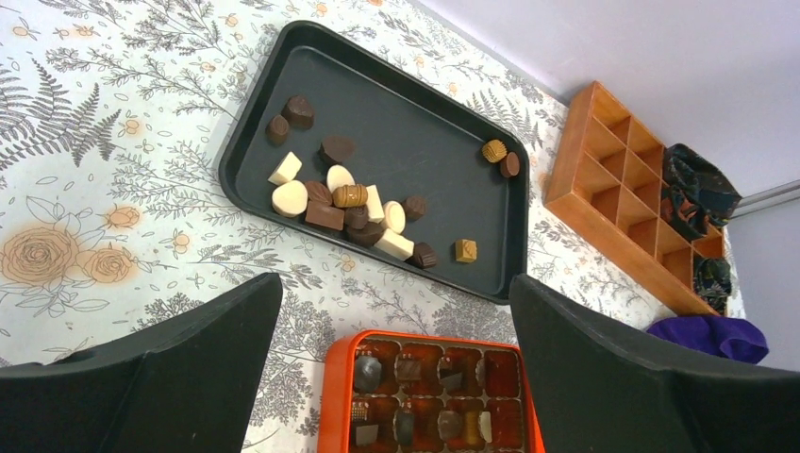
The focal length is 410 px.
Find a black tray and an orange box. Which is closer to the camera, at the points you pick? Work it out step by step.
Black tray: at (418, 134), depth ≈ 49.3 cm
Orange box: at (492, 391), depth ≈ 39.1 cm
Depths: 39.1 < 49.3
Closer: orange box
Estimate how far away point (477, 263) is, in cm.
47.1
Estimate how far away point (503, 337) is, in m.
0.454
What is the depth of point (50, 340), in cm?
26.9
